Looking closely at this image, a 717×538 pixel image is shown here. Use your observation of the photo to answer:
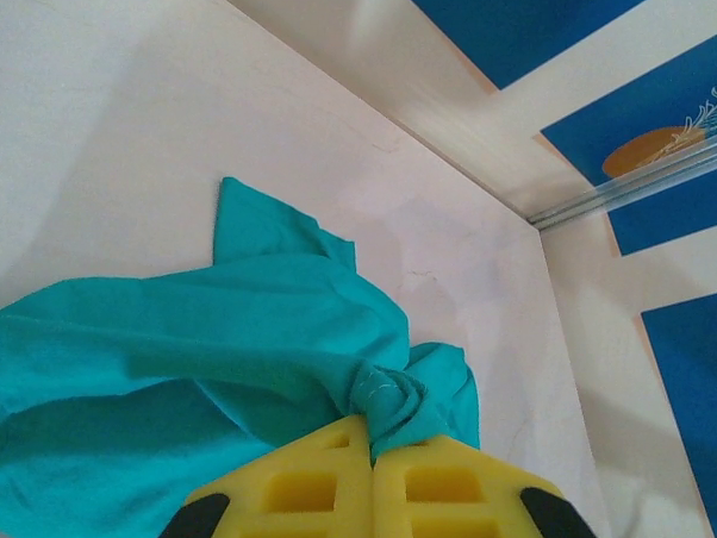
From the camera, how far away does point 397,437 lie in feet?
0.254

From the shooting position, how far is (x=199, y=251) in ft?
1.165

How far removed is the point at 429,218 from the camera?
0.632m

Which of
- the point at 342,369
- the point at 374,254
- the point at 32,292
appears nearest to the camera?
the point at 342,369

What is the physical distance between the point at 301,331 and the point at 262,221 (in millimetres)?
104

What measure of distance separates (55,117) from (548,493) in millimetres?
359

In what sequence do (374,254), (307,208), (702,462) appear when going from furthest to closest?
(702,462) → (374,254) → (307,208)

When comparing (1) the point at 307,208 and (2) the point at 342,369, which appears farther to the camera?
(1) the point at 307,208

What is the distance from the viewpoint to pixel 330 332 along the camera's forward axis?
0.382 m

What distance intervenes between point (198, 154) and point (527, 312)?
0.586 m

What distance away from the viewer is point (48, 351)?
20.7 centimetres

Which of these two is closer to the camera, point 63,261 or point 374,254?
point 63,261

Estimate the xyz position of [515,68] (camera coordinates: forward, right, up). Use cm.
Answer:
(60.2, 20.4, 26.2)

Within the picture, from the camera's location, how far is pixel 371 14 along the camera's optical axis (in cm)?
51.7

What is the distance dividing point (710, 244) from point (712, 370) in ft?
0.689

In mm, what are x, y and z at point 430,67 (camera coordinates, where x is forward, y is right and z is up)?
(591, 92, 257)

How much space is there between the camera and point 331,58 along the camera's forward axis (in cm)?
56.6

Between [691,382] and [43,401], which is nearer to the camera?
[43,401]

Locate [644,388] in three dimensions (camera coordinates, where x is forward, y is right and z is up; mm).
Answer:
(784, 489, -204)

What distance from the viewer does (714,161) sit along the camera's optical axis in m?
0.782

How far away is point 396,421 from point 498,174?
31.66 inches

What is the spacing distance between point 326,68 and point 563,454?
639mm

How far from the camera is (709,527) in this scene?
2.243 feet
